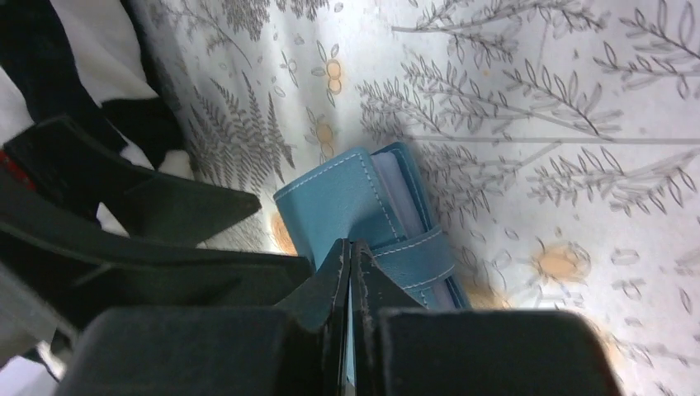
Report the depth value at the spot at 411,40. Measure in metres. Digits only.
0.149
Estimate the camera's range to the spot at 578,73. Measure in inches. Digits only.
4.6
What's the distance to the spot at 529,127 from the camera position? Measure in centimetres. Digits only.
13.2
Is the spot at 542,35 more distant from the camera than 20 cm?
no
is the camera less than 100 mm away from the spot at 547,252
no
